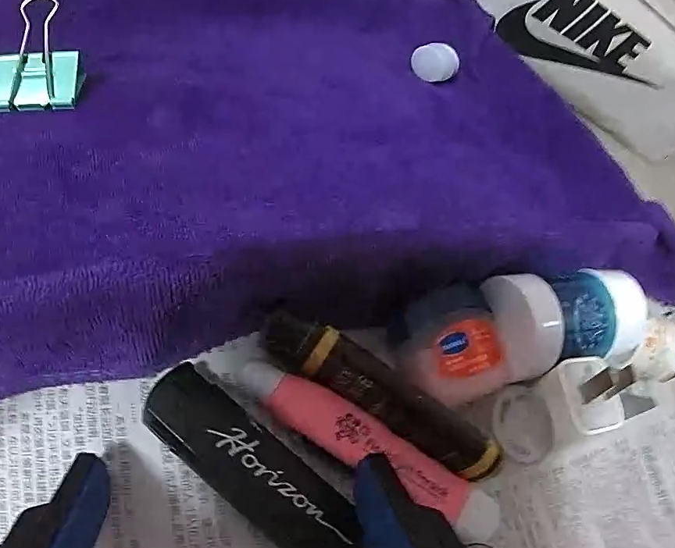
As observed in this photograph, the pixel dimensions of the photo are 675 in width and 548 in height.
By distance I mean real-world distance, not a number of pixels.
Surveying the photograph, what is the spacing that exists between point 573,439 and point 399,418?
0.199 ft

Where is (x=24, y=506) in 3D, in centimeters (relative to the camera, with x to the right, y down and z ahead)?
(-7.9, 6.0, 9.4)

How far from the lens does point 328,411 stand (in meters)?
0.125

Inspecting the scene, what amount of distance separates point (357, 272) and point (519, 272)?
6.5 cm

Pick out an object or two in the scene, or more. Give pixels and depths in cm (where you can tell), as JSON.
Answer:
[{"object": "white cap", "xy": [529, 324], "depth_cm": 14.2}, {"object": "teal binder clip", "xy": [35, 79], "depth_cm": 16.6}, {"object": "small white USB plug", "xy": [433, 62], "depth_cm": 25.8}, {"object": "orange-labelled jar", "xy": [455, 352], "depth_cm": 14.1}, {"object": "white wall plug", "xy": [596, 399], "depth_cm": 13.8}, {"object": "pink tube", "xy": [362, 446]}]

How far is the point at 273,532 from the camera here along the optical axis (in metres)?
0.104

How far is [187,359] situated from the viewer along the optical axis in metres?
0.132

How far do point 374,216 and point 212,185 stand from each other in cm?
6.2

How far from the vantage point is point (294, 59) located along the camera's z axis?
241 mm

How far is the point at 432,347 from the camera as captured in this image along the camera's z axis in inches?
5.55

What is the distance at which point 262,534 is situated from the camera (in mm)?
110

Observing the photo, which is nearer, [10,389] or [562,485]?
[10,389]

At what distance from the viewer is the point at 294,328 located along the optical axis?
0.414 ft

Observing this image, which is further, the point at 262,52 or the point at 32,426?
the point at 262,52

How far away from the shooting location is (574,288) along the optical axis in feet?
0.505

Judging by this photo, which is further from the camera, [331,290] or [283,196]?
[283,196]

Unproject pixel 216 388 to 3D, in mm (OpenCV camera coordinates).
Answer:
(-31, 30, 120)

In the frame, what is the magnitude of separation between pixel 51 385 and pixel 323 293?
8.0cm
